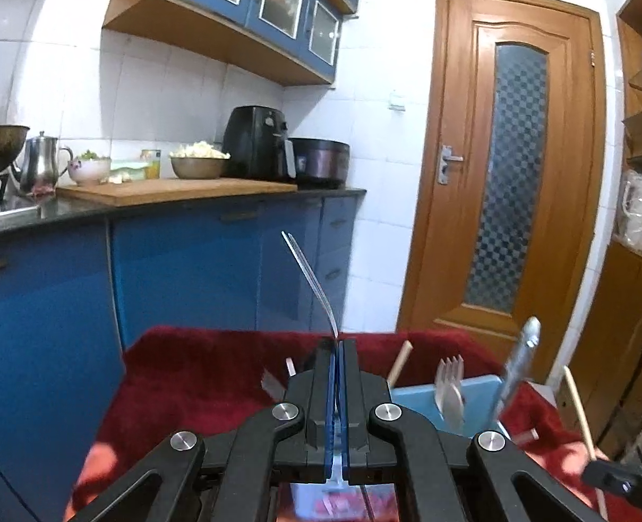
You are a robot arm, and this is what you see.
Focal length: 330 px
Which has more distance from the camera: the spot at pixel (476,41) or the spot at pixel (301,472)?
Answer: the spot at pixel (476,41)
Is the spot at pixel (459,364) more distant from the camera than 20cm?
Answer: yes
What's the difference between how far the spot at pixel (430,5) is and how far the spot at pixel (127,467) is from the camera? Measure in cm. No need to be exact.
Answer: 96cm
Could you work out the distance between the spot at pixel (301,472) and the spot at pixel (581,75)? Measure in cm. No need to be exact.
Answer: 174cm
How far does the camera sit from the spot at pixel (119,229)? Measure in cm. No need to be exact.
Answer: 51cm
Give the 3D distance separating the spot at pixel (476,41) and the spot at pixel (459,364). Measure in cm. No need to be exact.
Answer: 157cm
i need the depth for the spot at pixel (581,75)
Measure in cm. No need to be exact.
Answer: 96cm
